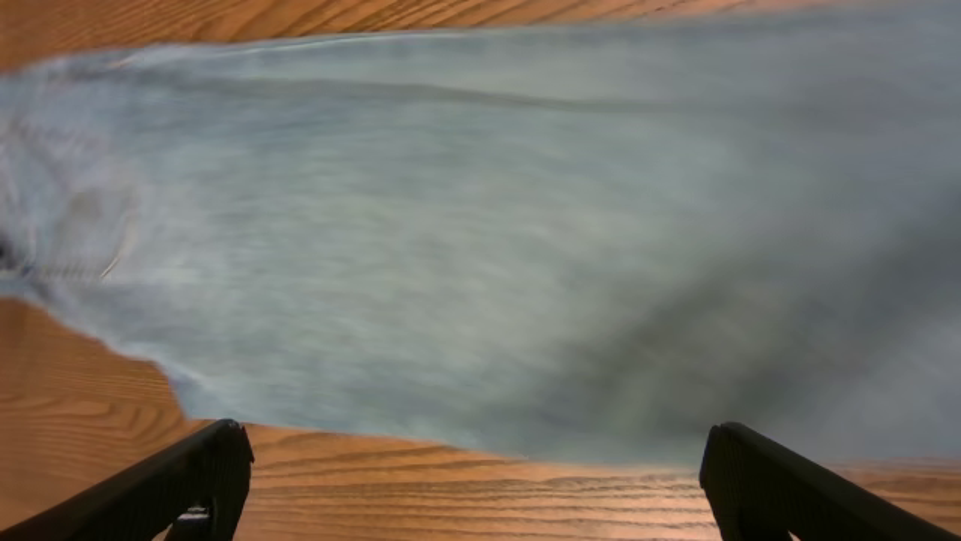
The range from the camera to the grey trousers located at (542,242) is 0.253 meters.
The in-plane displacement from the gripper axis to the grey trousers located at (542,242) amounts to 0.033 meters to the right and 0.022 meters down.
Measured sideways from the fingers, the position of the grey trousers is 0.033 meters to the right.
